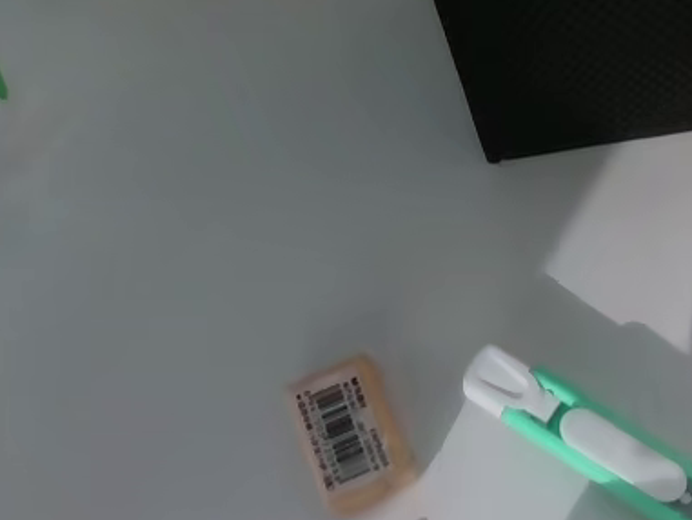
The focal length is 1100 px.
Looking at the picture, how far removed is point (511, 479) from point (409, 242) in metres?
0.065

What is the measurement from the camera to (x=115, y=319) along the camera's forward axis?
294 millimetres

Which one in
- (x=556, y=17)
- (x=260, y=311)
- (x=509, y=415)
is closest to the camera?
(x=556, y=17)

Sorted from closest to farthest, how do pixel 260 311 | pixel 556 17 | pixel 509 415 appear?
pixel 556 17
pixel 509 415
pixel 260 311

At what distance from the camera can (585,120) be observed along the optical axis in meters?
0.262

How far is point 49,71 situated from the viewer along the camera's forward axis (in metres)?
0.330

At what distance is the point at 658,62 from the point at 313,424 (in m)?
0.112

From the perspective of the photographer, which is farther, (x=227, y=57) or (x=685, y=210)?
(x=227, y=57)

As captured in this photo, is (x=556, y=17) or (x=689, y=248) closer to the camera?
(x=556, y=17)

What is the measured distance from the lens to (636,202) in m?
0.269

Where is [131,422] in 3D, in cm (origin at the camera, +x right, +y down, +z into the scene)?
(-5.5, 4.2, 28.2)

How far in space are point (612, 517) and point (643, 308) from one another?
0.049 metres

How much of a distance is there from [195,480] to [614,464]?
0.333 ft

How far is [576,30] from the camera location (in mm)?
222

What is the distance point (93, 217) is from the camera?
12.10 inches

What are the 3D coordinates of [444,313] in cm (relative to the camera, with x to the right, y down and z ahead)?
(2.4, 1.3, 27.1)

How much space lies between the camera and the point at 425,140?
0.290 meters

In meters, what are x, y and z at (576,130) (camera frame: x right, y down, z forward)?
(0.056, -0.031, 0.266)

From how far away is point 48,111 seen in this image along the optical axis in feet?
1.065

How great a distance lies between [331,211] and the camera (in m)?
0.289

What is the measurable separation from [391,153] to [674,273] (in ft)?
0.258

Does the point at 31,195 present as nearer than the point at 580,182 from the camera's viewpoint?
No

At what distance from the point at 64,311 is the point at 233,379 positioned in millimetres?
54
